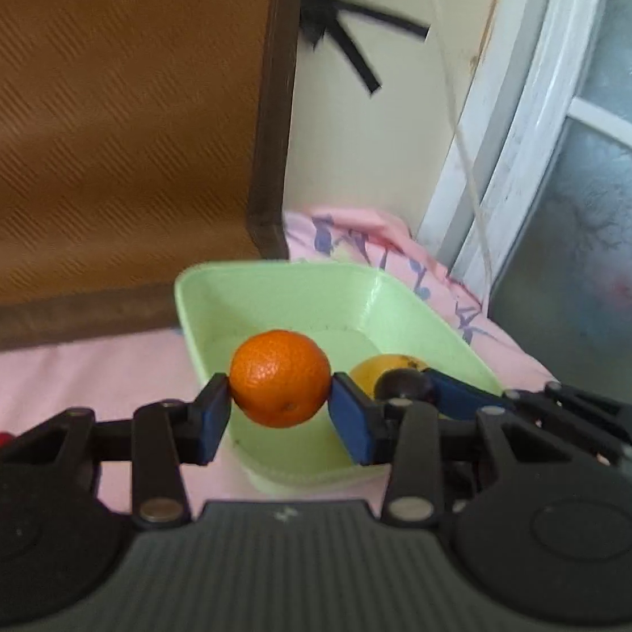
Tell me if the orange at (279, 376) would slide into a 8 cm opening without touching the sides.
Yes

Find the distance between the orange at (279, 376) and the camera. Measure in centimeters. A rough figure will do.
14

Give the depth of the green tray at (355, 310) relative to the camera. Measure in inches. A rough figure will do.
13

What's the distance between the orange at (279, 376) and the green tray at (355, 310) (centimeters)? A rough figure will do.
21

